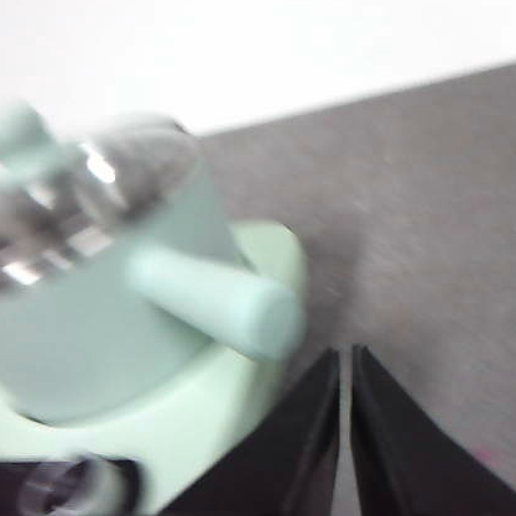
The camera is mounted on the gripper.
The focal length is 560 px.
### What's the horizontal offset of the steamer at x=74, y=297 from the tool tip in this view (centimetres)?
left: 11.9

### Measured only along the gripper's pointing direction, how far away from the fingertips is the steamer at x=74, y=297 (centimetres)?
11.6

